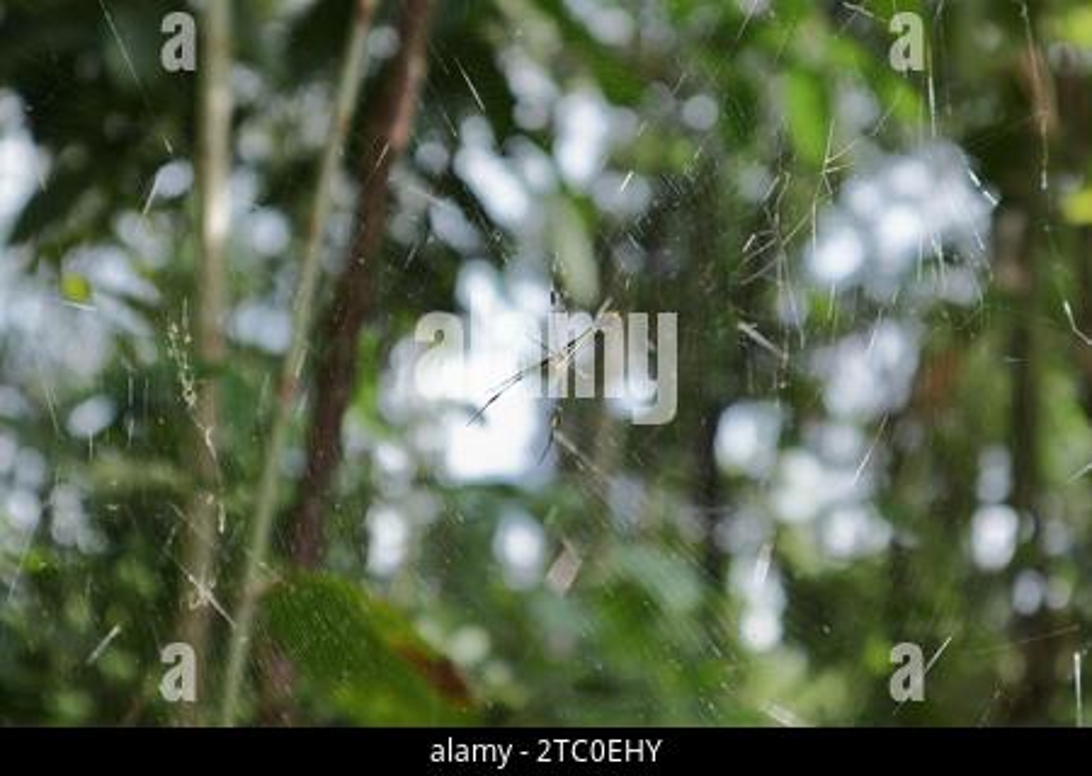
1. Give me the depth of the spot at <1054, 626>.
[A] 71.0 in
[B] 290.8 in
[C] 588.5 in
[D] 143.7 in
[A] 71.0 in
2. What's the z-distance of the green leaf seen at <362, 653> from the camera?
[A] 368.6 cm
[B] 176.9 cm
[B] 176.9 cm
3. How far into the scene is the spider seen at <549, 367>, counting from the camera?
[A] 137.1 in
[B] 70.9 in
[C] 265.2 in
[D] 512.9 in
[B] 70.9 in
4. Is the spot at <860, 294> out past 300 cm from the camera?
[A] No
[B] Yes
[A] No
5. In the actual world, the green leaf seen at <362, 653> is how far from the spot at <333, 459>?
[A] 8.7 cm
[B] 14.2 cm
[B] 14.2 cm
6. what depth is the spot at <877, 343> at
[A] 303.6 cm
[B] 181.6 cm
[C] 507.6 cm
[B] 181.6 cm
